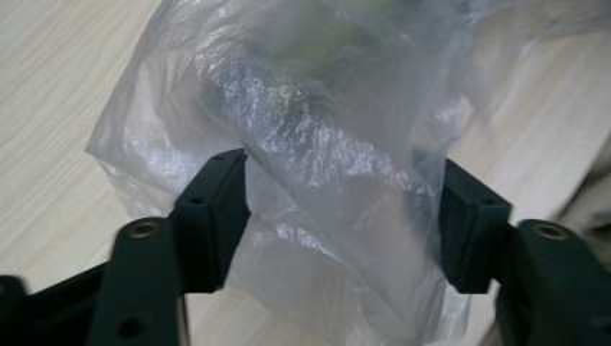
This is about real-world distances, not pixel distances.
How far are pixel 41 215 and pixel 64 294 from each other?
228 mm

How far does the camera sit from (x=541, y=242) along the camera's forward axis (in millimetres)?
65

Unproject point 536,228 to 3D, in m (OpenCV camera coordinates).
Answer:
(0.052, 0.012, 0.070)

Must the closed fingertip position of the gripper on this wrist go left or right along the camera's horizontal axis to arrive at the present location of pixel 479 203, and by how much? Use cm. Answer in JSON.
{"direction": "right", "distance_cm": 3.2}

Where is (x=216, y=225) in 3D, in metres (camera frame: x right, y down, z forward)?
(-0.022, 0.013, 0.078)

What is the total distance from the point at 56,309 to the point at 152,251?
24 mm

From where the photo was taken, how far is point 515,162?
8.41 inches

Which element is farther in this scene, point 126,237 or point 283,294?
point 283,294

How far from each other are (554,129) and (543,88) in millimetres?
32

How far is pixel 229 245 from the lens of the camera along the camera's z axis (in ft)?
0.29

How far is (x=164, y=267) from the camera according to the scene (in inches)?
2.39

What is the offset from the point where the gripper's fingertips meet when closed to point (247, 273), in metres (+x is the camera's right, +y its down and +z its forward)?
(-0.045, 0.059, 0.079)

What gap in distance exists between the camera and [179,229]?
0.08 meters

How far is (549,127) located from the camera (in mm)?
219

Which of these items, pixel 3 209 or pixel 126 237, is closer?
pixel 126 237

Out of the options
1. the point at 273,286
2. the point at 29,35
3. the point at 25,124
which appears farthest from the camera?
the point at 29,35

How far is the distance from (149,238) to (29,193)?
0.25 meters

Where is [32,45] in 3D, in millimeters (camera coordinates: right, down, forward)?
(-253, -118, 287)

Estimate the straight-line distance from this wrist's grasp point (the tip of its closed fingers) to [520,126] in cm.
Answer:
18.4

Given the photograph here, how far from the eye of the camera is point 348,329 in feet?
0.60

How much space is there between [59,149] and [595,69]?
0.42 meters

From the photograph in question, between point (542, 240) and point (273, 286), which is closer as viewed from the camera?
point (542, 240)

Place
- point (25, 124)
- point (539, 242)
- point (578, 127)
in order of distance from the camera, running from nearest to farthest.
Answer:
point (539, 242) → point (578, 127) → point (25, 124)

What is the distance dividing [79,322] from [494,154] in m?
0.24

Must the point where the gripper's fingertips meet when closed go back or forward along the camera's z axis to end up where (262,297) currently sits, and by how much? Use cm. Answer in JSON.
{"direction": "forward", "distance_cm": 8.3}

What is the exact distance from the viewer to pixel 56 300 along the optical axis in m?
0.07

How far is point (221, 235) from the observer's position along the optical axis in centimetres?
8.1
